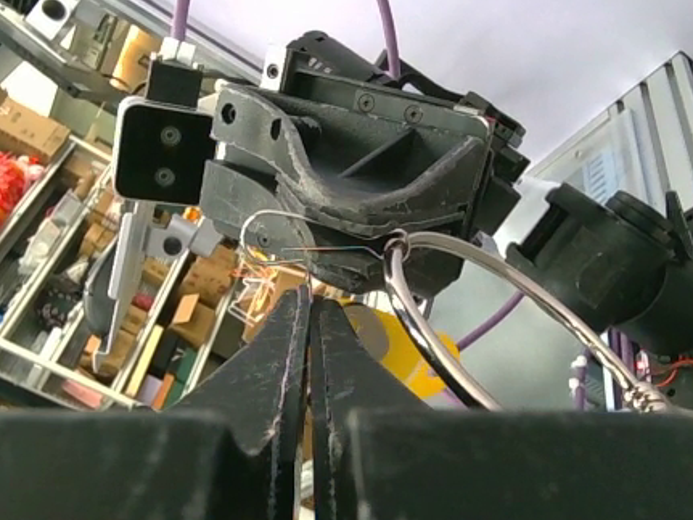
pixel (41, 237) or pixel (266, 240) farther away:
pixel (41, 237)
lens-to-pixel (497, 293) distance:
709 mm
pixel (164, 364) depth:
3532 mm
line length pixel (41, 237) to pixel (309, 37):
3672 mm
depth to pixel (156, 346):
3519 mm
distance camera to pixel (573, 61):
667 mm
